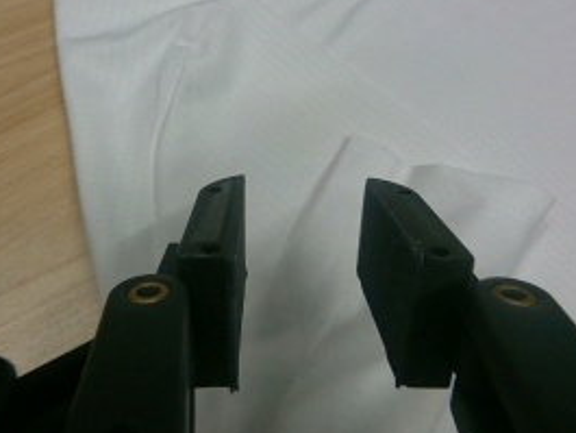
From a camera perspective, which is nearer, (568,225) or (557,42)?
(568,225)

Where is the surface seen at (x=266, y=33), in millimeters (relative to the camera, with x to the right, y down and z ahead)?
(-8, -64, 162)

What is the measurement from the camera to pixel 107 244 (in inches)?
4.94

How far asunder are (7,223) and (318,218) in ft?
0.285

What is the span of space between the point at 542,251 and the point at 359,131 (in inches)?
2.58

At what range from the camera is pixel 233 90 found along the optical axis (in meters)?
0.153

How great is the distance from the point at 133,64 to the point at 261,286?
8.5 centimetres

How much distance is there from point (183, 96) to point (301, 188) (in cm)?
4.9

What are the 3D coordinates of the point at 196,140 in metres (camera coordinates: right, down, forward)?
(-0.028, -0.023, 0.143)

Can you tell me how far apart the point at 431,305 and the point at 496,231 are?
80 millimetres

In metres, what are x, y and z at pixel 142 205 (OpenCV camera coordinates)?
(-0.041, -0.003, 0.129)

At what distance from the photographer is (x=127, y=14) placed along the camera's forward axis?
0.159 metres

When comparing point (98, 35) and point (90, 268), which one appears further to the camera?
point (98, 35)

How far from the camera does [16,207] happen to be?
128 mm

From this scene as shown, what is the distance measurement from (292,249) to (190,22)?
0.088 meters

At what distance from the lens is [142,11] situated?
16.0 cm

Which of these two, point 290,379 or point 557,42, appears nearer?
point 290,379

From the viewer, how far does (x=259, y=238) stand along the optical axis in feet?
0.433

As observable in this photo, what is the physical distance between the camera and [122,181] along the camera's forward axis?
0.435 feet

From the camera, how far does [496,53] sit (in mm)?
181

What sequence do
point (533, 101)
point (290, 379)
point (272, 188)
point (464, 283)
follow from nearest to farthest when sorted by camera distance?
point (464, 283) < point (290, 379) < point (272, 188) < point (533, 101)

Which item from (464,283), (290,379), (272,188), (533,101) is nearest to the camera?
(464,283)

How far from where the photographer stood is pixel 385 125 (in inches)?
6.18
